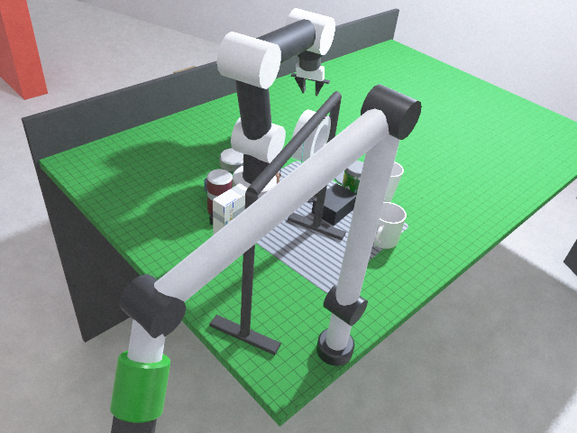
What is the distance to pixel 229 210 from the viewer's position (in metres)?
1.243

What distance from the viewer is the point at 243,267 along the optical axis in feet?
3.304

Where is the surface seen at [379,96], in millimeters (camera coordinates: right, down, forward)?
(128, -170, 750)

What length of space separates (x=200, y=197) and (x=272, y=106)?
22.68 inches

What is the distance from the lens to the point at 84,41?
13.984 ft

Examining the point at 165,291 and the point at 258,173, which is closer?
the point at 165,291

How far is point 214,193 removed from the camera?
138.3 centimetres

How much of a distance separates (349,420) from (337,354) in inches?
39.78

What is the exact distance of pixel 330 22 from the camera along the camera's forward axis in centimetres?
148.9

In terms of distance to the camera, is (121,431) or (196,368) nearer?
(121,431)

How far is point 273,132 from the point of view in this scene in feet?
4.589

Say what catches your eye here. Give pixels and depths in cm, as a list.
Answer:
- can (231, 160): 159.3 cm

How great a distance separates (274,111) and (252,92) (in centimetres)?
63.5

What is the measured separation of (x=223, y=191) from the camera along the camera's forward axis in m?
1.380

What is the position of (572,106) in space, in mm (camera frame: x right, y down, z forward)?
(1831, -707, 3435)

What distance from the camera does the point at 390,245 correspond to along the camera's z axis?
1.402 metres

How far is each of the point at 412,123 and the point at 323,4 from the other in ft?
11.032

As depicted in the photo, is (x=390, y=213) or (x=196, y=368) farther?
(x=196, y=368)
